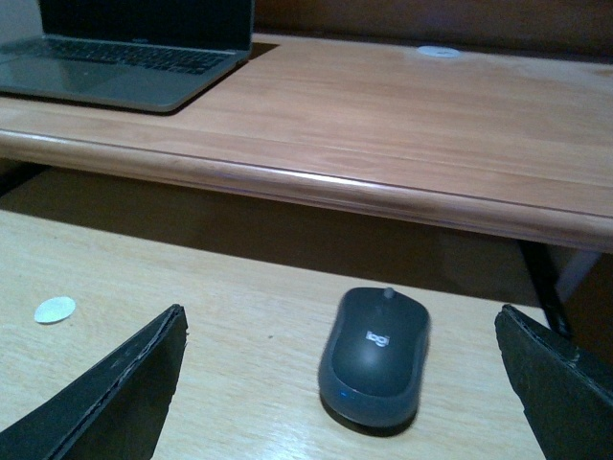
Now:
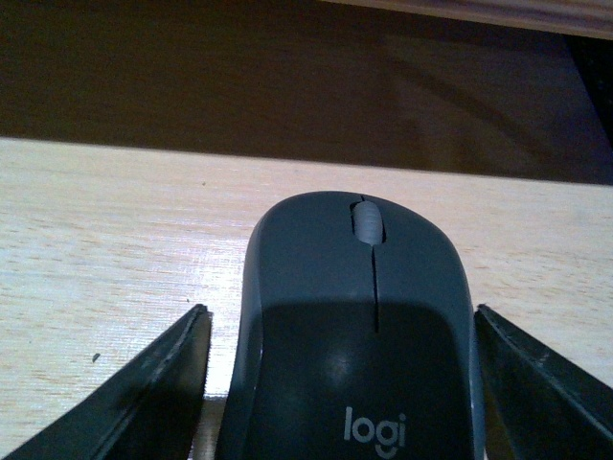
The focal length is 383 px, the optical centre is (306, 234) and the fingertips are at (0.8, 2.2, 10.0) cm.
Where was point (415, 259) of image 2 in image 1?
[404, 304]
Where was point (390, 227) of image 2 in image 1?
[394, 296]
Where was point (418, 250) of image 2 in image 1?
[406, 303]
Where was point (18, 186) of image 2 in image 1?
[244, 275]
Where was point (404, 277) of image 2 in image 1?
[399, 307]
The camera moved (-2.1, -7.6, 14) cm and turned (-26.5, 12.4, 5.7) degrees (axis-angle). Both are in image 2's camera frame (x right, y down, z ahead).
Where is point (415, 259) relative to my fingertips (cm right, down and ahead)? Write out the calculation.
In image 1: (404, 304)
Lens distortion: small
Corrected for the turn = (404, 304) rotated by (26.5, -12.4, -5.7) degrees = (317, 117)
Shift in y = 117 - 259 = -142 px
Pixels from centre = 117 - 234 = -117 px
Depth = (focal length * move down - pixels from centre * move ahead) / shift = (383 * (-7.6) - (-117) * 14) / (-142) = (-2910.8 - (-1638)) / (-142) = -1272.8 / (-142) = 9.0 cm
Right of the camera = (x - centre x) * depth / focal length = (415 - 306) * 9.0 / 383 = 2.6 cm
Down from the camera = (y - centre y) * depth / focal length = (259 - 234) * 9.0 / 383 = 0.6 cm
Offset = (right, down, depth) - fingertips = (2.6, 0.6, 9.0) - (0.8, 2.2, 10.0) = (1.8, -1.6, -1.0) cm
Between the fingers? no
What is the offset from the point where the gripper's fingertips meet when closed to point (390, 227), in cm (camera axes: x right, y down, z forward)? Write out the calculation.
In image 1: (394, 296)
Lens distortion: small
Corrected for the turn = (394, 296) rotated by (26.5, -12.4, -5.7) degrees = (307, 110)
Shift in y = 110 - 227 = -117 px
Pixels from centre = 110 - 234 = -124 px
Depth = (focal length * move down - pixels from centre * move ahead) / shift = (383 * (-7.6) - (-124) * 14) / (-117) = (-2910.8 - (-1736)) / (-117) = -1174.8 / (-117) = 10.0 cm
Right of the camera = (x - centre x) * depth / focal length = (390 - 306) * 10.0 / 383 = 2.2 cm
Down from the camera = (y - centre y) * depth / focal length = (227 - 234) * 10.0 / 383 = -0.2 cm
Offset = (right, down, depth) - fingertips = (2.2, -0.2, 10.0) - (0.8, 2.2, 10.0) = (1.4, -2.4, 0.0) cm
Between the fingers? no
